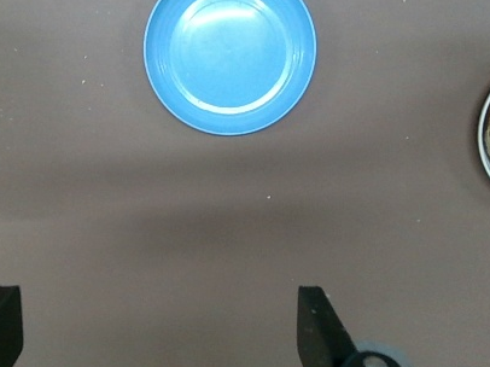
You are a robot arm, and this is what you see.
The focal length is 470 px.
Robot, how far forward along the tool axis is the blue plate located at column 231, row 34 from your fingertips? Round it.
Ignoring sideways offset, the blue plate located at column 231, row 34 is ahead of the fingertips along the approach axis by 40 cm.
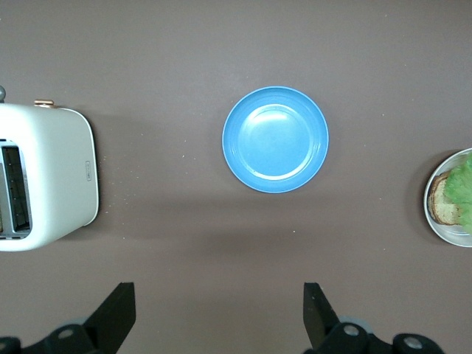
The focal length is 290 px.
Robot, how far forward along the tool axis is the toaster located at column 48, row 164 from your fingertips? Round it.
Ignoring sideways offset, the toaster located at column 48, row 164 is ahead of the fingertips along the approach axis by 26 cm.
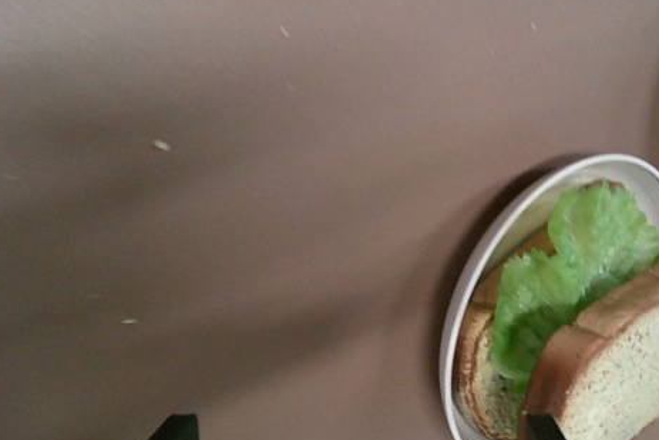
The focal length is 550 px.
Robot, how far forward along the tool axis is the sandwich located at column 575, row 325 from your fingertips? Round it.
Ignoring sideways offset, the sandwich located at column 575, row 325 is ahead of the fingertips along the approach axis by 11 cm.
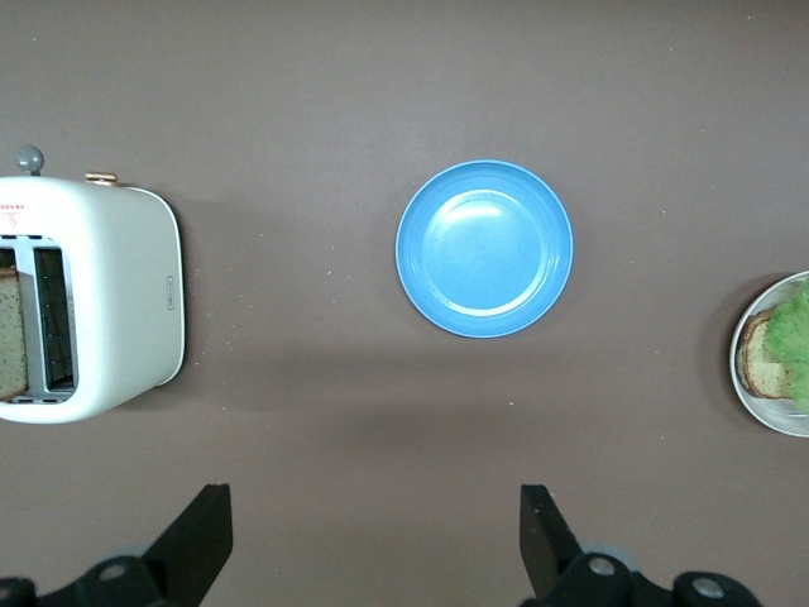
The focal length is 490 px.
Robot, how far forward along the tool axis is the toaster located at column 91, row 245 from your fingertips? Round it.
Ignoring sideways offset, the toaster located at column 91, row 245 is ahead of the fingertips along the approach axis by 27 cm.
